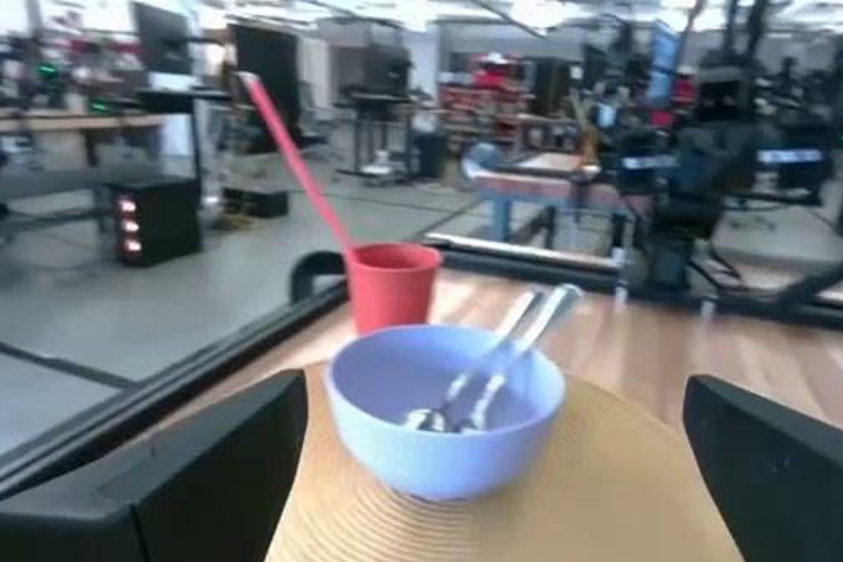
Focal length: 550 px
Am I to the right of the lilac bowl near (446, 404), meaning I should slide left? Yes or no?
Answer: Yes.
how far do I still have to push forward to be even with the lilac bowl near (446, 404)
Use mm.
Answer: 256
